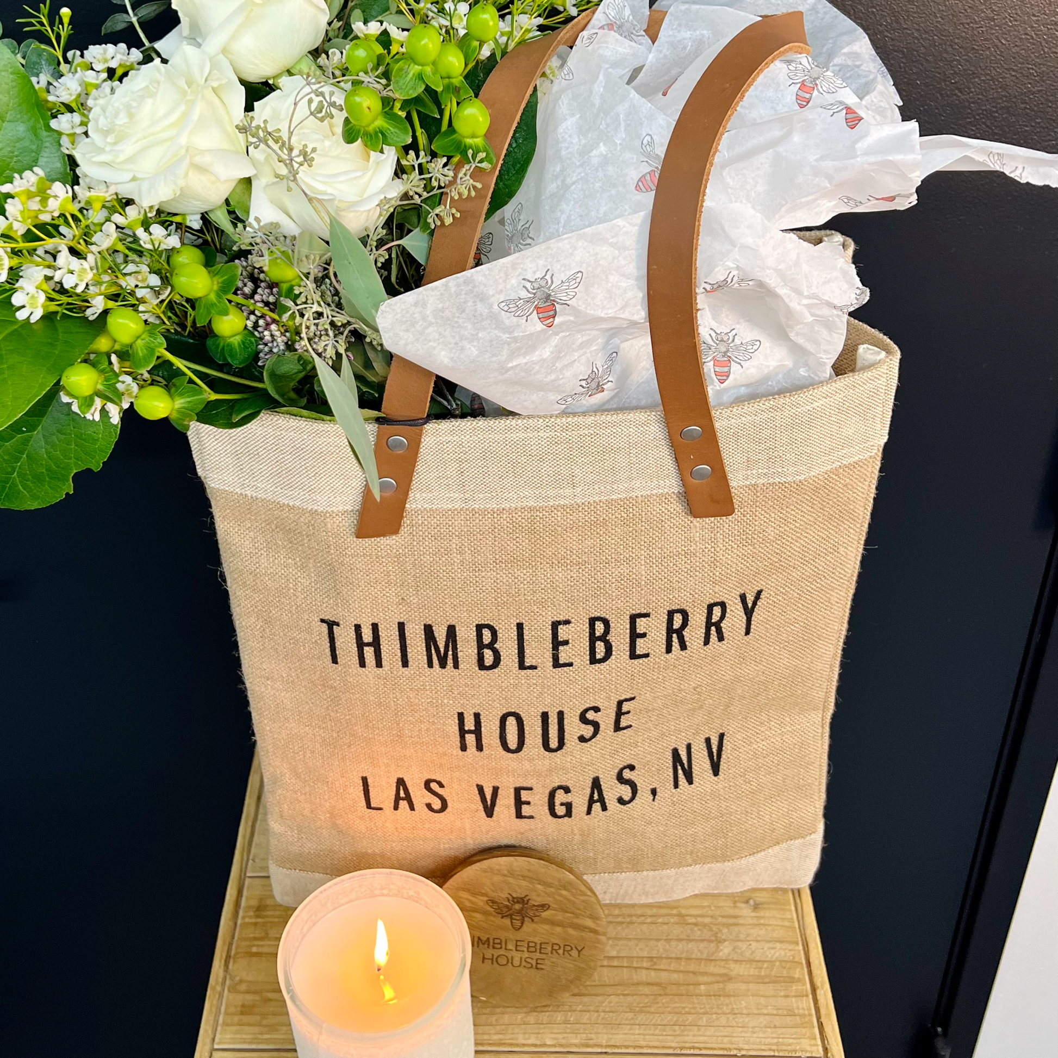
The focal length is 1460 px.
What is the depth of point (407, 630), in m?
0.696
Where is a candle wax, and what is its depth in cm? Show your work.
Position in the image: (356, 972)
Edges: (293, 983), (454, 947)
Size in the image = √((454 - 293)² + (983 - 947)²) = 165 px
Real size ≈ 7.9 cm
Distance from the camera = focal length · real size / size in the image = 1460 · 7.9 / 165 = 69.9 cm
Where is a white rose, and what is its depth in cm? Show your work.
Position in the image: (169, 134)
Edges: (93, 178), (243, 91)
Size in the image = √((243 - 93)² + (178 - 91)²) = 173 px
Real size ≈ 6.7 cm
Distance from the camera = focal length · real size / size in the image = 1460 · 6.7 / 173 = 56.5 cm
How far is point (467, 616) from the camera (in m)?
0.694
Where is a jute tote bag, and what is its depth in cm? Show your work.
Position in the image: (560, 592)
Edges: (293, 903), (801, 27)
Size in the image = √((801 - 293)² + (903 - 27)²) = 1013 px
Real size ≈ 48.7 cm
Distance from the camera = focal length · real size / size in the image = 1460 · 48.7 / 1013 = 70.2 cm
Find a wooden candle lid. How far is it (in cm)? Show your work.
Position in the image: (527, 927)
Edges: (485, 853), (567, 995)
Size in the image = √((567 - 485)² + (995 - 853)²) = 164 px
Real size ≈ 8.4 cm
Distance from the camera = focal length · real size / size in the image = 1460 · 8.4 / 164 = 74.8 cm
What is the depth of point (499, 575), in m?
0.684
